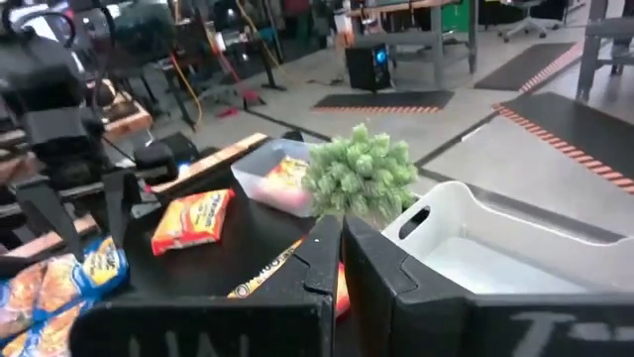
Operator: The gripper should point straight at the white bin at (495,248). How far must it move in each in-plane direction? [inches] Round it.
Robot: Just 8 inches right and 6 inches down.
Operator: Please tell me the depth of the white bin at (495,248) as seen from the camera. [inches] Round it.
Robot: Maybe 14 inches.
